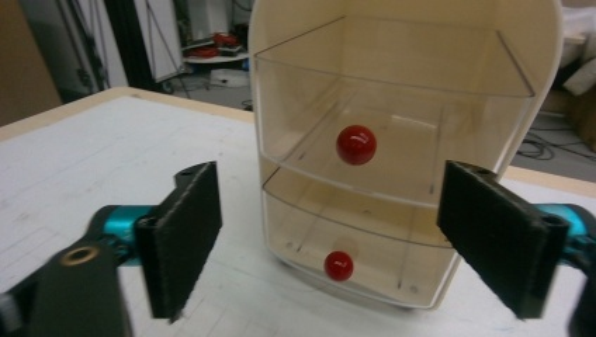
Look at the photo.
Question: Ignore everything else; how wide is the small red ball knob at (x=356, y=141)? Roughly is fine.
Answer: 0.02 m

